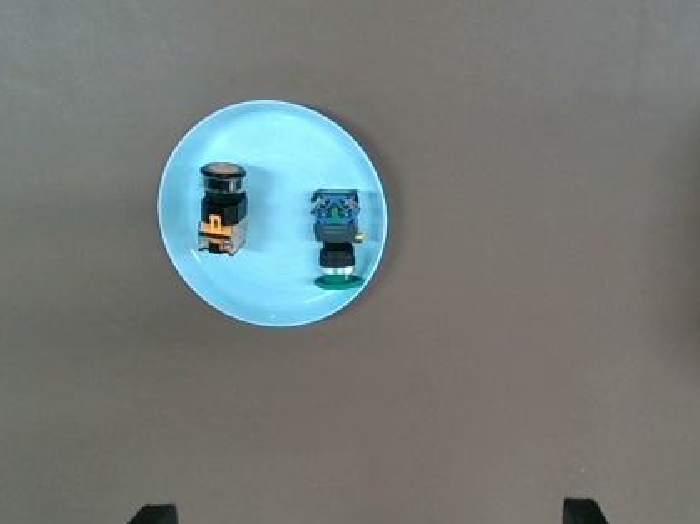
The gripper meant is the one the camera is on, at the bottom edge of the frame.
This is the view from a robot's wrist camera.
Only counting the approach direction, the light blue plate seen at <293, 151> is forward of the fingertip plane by 37 cm.
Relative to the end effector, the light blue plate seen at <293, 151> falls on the left.
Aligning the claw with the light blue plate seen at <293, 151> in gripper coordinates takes 9 cm to the left and 12 cm up.
